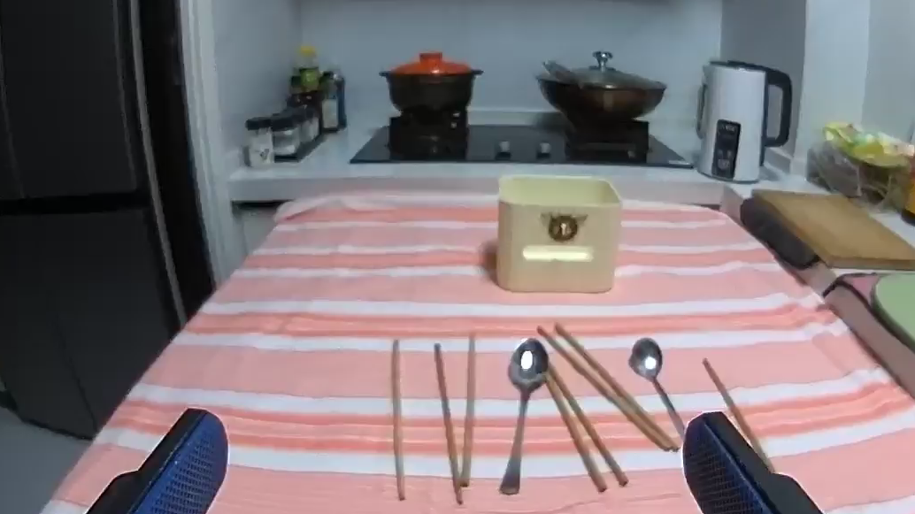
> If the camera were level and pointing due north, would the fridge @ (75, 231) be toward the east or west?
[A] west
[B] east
A
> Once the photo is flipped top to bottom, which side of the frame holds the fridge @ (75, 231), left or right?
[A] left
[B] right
A
